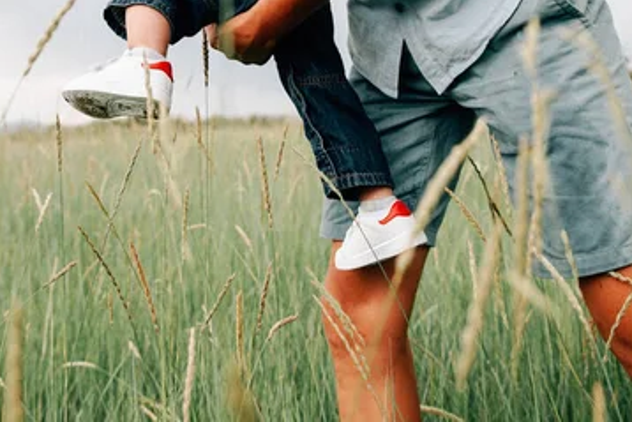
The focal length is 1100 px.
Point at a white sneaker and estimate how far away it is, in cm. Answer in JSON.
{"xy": [124, 87], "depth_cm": 112.0}
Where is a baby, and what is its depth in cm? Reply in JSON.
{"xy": [198, 6], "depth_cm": 128.3}
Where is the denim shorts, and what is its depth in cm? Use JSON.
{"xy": [576, 113], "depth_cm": 107.5}
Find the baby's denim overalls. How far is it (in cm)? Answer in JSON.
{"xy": [292, 55], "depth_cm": 129.4}
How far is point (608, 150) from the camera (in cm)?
106.9
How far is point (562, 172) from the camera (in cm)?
108.8
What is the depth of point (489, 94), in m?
1.12
